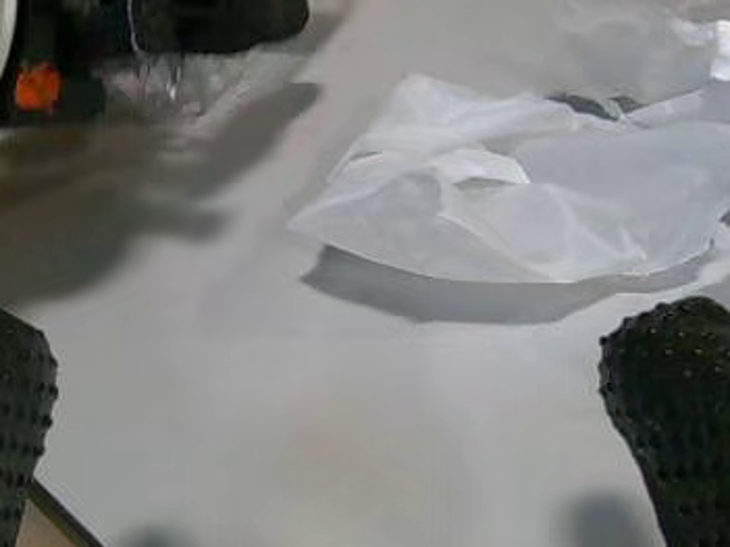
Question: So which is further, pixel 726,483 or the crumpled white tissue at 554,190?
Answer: Depth comparison of pixel 726,483 and the crumpled white tissue at 554,190: the farther is the crumpled white tissue at 554,190.

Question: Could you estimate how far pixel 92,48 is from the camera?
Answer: The camera is separated from pixel 92,48 by 17.6 cm.

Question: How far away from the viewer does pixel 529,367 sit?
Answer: In this image, the depth of pixel 529,367 is roughly 17.0 cm.

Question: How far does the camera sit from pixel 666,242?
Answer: In camera coordinates, pixel 666,242 has a depth of 18.5 cm.

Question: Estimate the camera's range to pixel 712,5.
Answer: From the viewpoint of this photo, pixel 712,5 is 26.2 cm away.

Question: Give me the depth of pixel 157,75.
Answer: Measured from the camera, pixel 157,75 is 19.0 cm away.

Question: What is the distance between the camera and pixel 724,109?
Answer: Pixel 724,109 has a depth from the camera of 20.3 cm.

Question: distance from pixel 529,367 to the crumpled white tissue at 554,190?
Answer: Between pixel 529,367 and the crumpled white tissue at 554,190, the distance is 4.4 cm.

